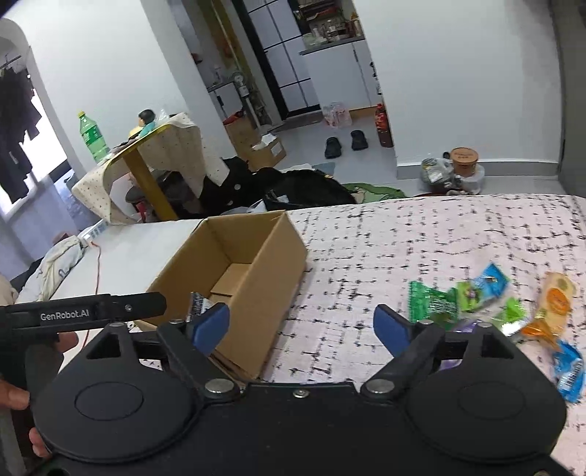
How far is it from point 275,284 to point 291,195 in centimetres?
86.2

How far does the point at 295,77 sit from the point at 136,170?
2.48m

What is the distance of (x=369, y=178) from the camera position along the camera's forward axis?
1.47m

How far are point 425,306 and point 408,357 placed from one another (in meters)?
0.20

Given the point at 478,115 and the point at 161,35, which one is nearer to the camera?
the point at 478,115

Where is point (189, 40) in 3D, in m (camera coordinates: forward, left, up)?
(2.274, 1.259, 2.264)

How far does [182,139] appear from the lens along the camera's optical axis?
1.17 m

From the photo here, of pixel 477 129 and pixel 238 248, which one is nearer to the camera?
pixel 238 248

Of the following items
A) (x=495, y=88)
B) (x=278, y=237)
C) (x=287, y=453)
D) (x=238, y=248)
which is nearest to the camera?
(x=287, y=453)

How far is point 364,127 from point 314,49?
907mm

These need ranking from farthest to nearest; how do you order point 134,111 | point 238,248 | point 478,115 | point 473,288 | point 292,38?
point 292,38
point 134,111
point 478,115
point 238,248
point 473,288

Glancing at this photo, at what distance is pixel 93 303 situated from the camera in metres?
0.14

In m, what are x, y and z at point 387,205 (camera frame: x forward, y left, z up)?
(0.439, -0.144, 0.060)

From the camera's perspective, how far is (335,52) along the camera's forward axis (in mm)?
1999

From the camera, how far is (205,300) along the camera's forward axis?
0.30 metres

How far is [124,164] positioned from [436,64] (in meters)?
1.49

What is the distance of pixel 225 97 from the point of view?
2.54 metres

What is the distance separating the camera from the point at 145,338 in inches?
3.13

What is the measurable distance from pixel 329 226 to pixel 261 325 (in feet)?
0.73

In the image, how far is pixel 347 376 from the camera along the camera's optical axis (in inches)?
10.14

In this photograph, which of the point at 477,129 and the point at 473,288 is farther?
the point at 477,129

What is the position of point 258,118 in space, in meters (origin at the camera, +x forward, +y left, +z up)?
(3.072, 0.518, 1.501)

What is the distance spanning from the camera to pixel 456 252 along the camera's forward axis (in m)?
0.31
